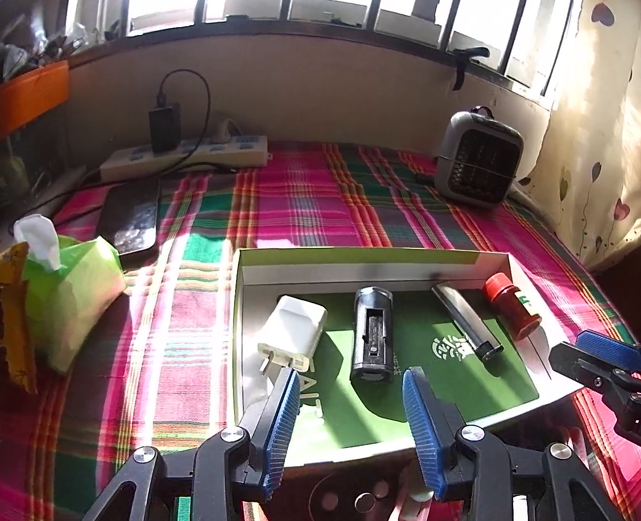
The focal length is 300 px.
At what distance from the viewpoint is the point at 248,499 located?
2.32 inches

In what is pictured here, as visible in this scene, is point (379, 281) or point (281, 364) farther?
point (379, 281)

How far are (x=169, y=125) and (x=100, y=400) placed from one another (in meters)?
0.358

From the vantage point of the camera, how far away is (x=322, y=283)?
0.771 ft

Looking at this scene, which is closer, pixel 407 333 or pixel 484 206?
pixel 407 333

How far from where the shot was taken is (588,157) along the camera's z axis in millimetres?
396

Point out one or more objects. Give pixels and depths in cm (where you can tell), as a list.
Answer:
- white charger plug (294, 327): 17.8 cm
- small red bottle (513, 302): 20.7 cm
- green tissue pack (71, 292)
- phone (131, 218): 27.2 cm
- power strip (187, 156): 37.0 cm
- dark lighter (466, 319): 21.1 cm

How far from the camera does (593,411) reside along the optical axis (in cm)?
15.6

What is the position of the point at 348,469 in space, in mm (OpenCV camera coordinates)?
(11, 94, 114)

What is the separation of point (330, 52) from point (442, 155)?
24.9 centimetres

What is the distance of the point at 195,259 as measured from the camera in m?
0.244

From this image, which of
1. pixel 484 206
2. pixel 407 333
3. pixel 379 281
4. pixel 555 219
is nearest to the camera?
pixel 407 333

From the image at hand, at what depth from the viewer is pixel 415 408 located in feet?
0.297

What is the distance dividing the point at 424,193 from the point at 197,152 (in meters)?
0.319

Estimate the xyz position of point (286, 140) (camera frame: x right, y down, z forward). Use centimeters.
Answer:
(-6.1, -20.9, 49.9)

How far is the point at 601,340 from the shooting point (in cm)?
13.2

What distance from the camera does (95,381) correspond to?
0.490 ft

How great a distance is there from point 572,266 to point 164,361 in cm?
49.6
